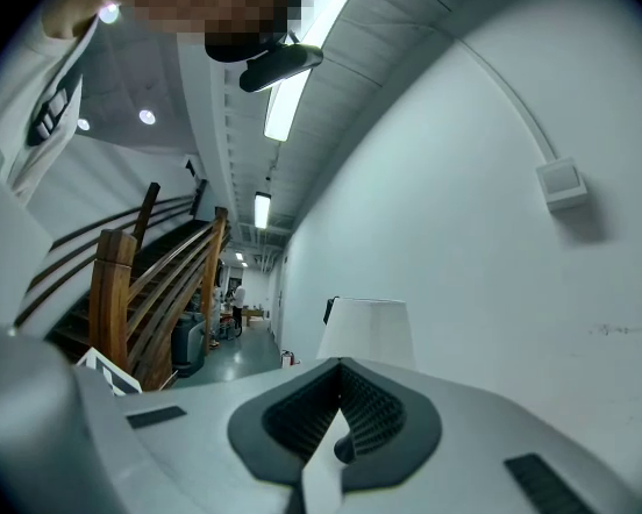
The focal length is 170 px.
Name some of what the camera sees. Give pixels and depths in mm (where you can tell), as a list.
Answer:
- white table lamp [364,330]: 249 mm
- wooden staircase [157,288]

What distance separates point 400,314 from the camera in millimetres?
267

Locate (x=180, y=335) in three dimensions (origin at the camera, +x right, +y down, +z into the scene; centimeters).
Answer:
(-157.3, 83.1, 158.6)

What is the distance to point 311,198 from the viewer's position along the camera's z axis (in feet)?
7.503

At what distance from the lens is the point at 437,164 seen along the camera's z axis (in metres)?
0.467

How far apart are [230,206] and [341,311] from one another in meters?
3.007

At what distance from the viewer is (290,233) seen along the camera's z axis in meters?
3.479

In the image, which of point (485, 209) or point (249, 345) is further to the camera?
point (249, 345)

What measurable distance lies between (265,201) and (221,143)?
2.924 ft

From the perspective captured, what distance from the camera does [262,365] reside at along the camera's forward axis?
2.143 meters

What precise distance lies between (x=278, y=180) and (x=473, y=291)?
2.469 meters

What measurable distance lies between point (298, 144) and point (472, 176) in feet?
5.717

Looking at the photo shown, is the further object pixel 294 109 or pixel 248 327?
pixel 248 327

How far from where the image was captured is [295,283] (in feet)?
7.255

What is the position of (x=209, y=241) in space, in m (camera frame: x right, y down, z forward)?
(-1.628, -0.244, 2.394)

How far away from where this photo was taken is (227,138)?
160.2cm

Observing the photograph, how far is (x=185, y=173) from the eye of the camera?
360.5cm

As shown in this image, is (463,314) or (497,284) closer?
(497,284)
